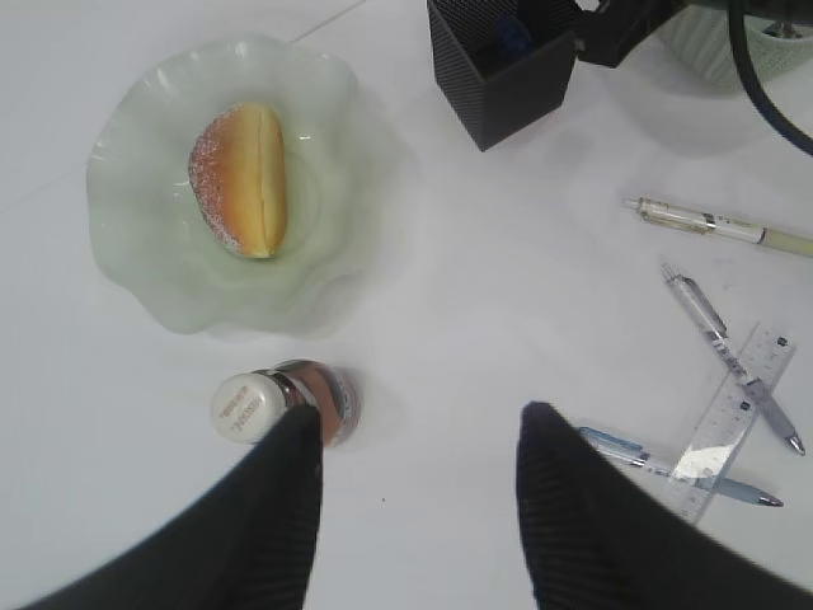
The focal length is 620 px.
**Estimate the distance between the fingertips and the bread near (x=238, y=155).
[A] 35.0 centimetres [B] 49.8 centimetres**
A

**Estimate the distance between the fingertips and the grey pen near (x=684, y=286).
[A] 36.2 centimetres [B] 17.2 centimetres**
A

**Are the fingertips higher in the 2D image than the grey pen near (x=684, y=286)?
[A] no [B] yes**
A

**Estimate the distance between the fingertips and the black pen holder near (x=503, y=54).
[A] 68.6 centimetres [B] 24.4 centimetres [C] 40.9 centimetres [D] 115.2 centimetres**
C

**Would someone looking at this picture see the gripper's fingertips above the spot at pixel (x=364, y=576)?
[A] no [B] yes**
B

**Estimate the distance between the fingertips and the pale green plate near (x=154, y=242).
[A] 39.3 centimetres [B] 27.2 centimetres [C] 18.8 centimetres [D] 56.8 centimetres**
A

